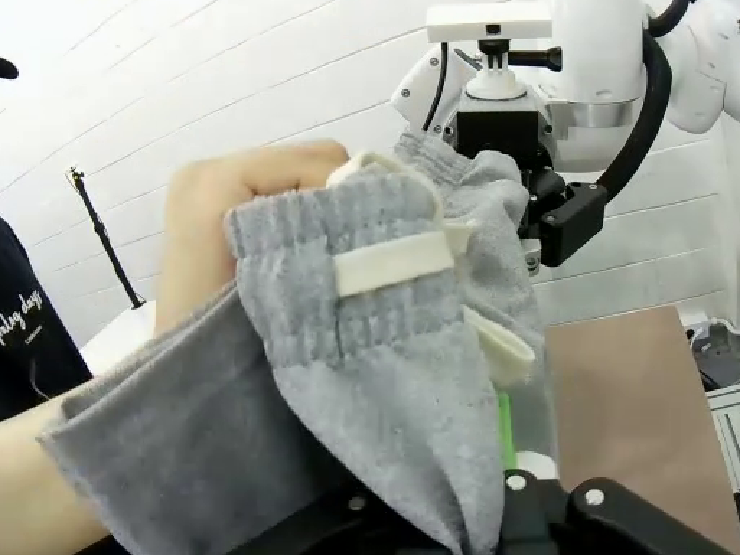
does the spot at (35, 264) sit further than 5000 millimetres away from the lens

no

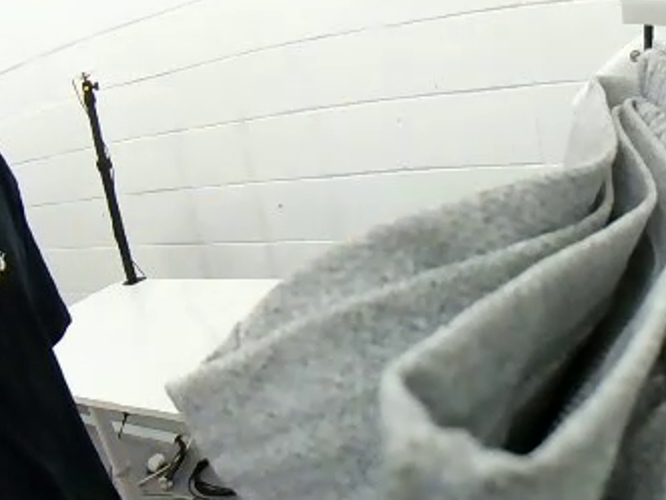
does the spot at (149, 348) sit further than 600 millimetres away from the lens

yes

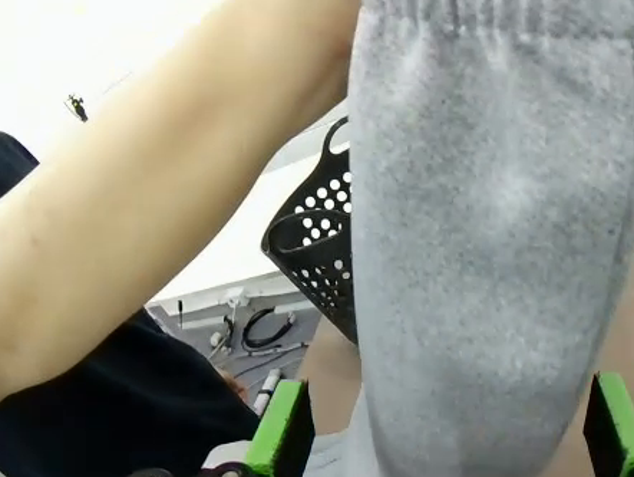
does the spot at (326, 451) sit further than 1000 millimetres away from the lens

no

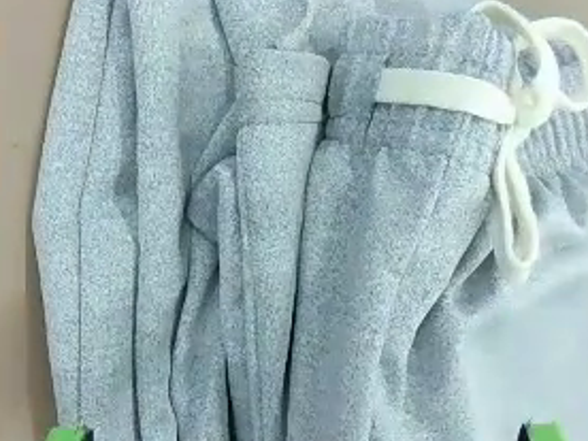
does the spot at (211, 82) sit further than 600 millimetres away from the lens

no

